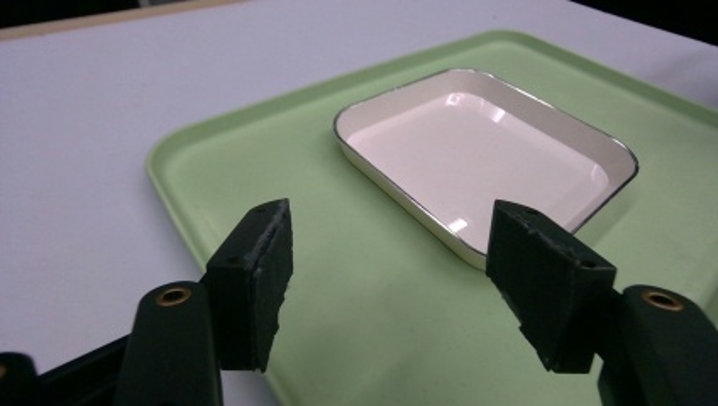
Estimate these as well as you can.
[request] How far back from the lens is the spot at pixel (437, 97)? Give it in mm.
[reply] 299 mm
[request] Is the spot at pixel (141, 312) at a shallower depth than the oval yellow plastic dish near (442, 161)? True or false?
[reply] The camera can't see the oval yellow plastic dish from here.
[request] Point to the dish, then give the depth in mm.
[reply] (481, 153), 252 mm
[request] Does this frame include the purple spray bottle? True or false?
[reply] false
